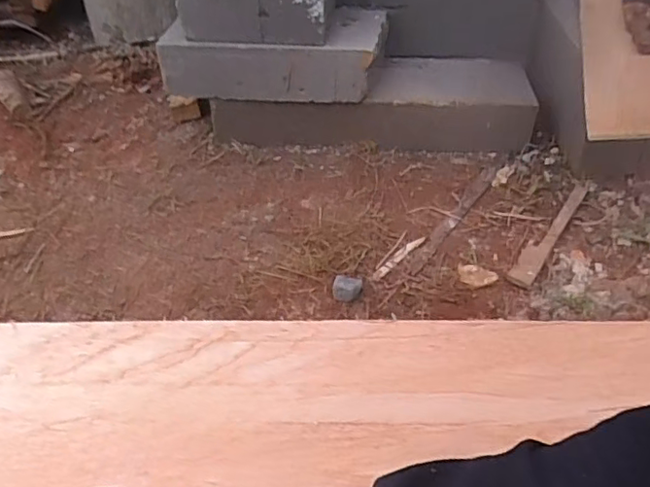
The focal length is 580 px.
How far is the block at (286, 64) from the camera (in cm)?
106.1
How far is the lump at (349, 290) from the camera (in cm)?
81.0
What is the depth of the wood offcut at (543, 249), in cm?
89.3
